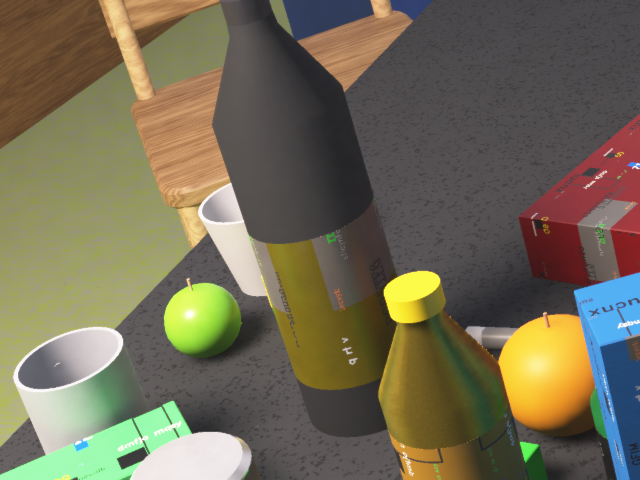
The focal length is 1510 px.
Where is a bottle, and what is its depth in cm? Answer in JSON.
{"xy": [307, 217], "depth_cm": 96.2}
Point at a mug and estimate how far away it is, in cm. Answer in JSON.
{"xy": [85, 397], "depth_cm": 98.3}
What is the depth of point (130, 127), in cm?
353.6
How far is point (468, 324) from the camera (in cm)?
112.9
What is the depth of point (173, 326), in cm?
116.8
